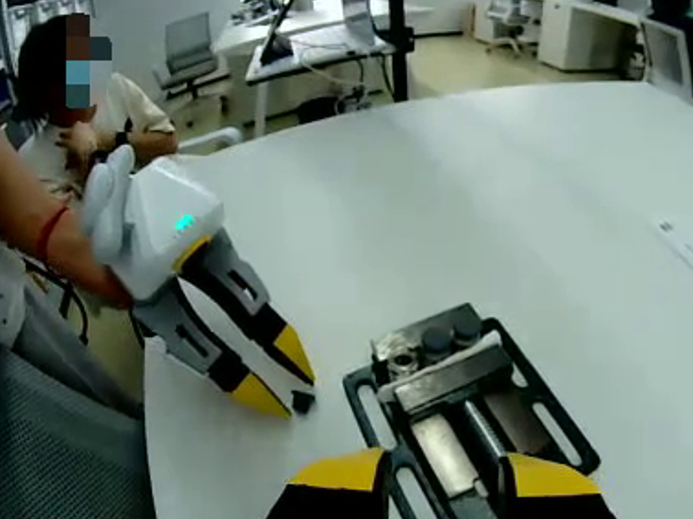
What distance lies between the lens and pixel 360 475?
89 millimetres

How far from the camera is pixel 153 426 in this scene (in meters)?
0.289

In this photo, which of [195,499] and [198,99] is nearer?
[195,499]

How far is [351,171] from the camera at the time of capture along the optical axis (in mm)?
526

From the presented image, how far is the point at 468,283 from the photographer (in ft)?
1.141

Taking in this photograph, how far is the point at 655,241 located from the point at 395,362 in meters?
0.344

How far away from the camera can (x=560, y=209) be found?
405 mm

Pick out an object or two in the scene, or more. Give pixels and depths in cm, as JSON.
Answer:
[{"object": "black vise", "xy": [461, 419], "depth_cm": 22.6}]

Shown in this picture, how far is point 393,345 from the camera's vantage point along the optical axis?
0.262 meters

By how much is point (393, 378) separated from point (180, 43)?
3.570 metres

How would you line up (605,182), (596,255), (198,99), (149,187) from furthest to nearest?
(198,99) > (605,182) > (596,255) > (149,187)

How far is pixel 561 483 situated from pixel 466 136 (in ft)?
1.857

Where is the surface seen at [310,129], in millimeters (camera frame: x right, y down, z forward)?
(-69, -226, 656)

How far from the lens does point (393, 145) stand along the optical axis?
1.857ft

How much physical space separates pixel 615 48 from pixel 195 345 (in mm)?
4220

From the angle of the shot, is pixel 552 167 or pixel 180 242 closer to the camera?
pixel 180 242

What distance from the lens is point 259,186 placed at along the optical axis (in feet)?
1.758

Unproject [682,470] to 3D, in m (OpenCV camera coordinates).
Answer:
(0.236, 0.159, 0.173)
